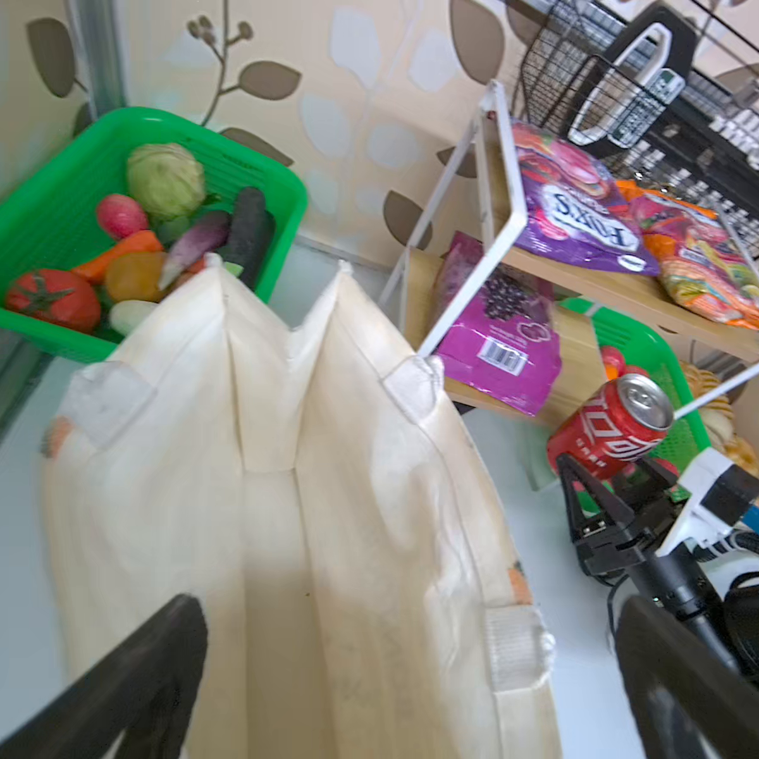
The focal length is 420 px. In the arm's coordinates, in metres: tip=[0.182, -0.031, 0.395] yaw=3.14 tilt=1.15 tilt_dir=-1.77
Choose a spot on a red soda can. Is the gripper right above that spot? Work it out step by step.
Red soda can: pixel (618, 425)
Going straight down, the gripper lands at: (241, 699)
Gap right in the image ~ 0.250 m
Gap up in the image ~ 0.172 m
Image right, in the arm's axes = (cos(yaw), sin(yaw)) = (cos(3.14), sin(3.14)) = (-1.000, 0.002)
Image up, in the arm's axes = (-sin(yaw), cos(yaw)) = (-0.002, -1.000)
Move = gap right * image right + gap up * image up = 0.250 * (-1.000, 0.002) + 0.172 * (-0.002, -1.000) = (-0.250, -0.171) m
Goal = tip + move = (0.182, -0.031) + (-0.250, -0.171) = (-0.068, -0.202) m
Length of the move = sqrt((-0.250)**2 + (-0.171)**2) = 0.303 m
Lined up (within 0.02 m)? 0.303 >= 0.02, so no
